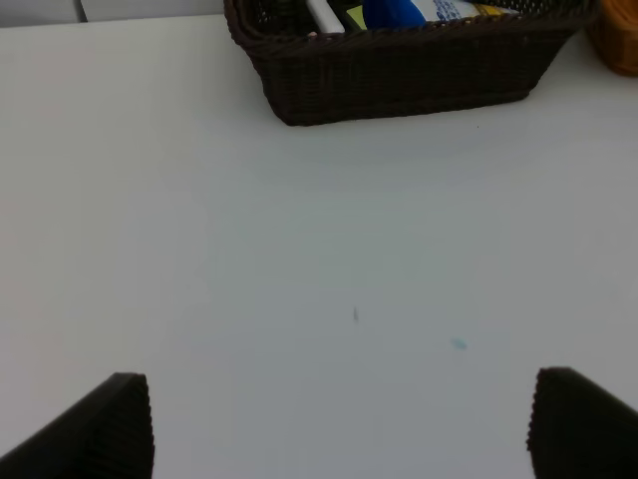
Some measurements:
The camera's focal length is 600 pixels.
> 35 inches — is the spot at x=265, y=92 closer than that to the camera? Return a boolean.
true
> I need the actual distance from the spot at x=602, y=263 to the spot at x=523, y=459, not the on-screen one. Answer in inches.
Just about 6.7 inches.
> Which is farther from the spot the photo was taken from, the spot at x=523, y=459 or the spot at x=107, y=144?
the spot at x=107, y=144
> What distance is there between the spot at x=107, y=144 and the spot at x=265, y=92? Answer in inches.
roughly 5.7 inches
